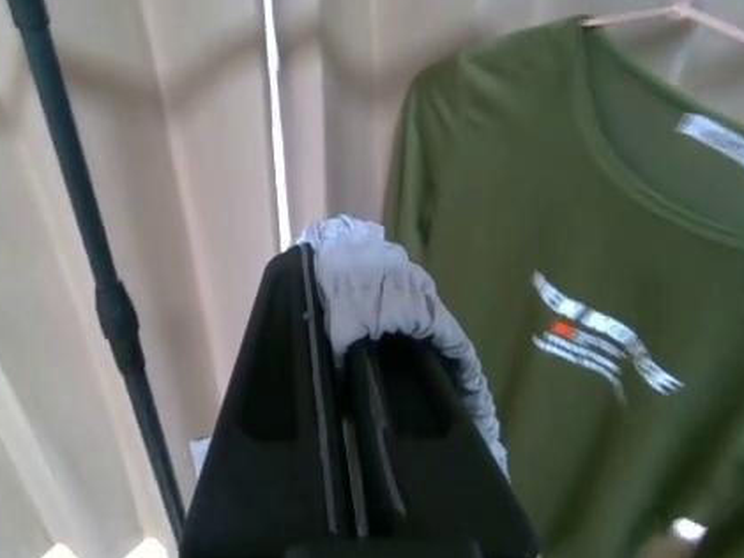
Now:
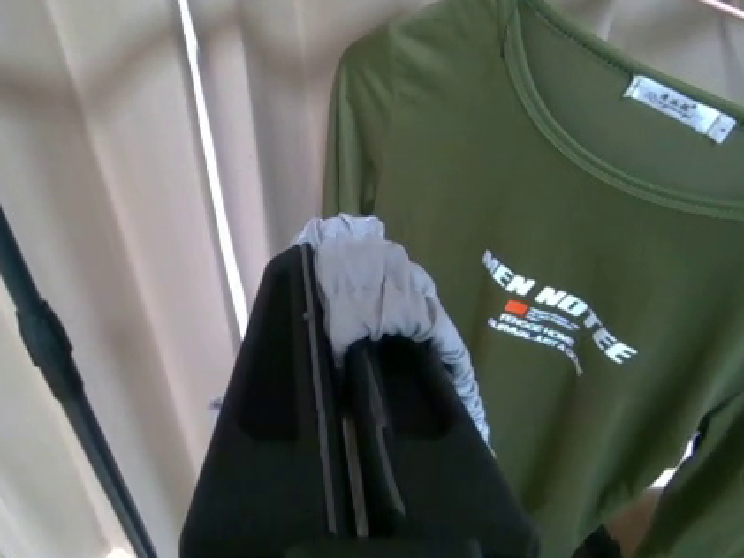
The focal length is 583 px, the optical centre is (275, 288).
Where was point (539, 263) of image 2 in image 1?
[589, 288]
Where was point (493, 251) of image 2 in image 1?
[543, 273]
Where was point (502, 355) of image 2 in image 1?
[546, 376]
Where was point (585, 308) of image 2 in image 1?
[632, 335]
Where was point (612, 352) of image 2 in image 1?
[656, 381]
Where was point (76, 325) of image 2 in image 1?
[141, 309]
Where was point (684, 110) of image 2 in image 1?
[740, 149]
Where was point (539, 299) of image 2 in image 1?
[588, 323]
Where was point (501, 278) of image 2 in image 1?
[549, 299]
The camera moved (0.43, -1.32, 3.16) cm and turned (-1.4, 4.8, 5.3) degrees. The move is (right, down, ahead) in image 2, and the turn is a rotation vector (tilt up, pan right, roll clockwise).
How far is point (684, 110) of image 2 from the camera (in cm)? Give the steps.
In image 1: (740, 149)
Lens distortion: too large to triangulate
Depth by eye ≈ 34.7 cm
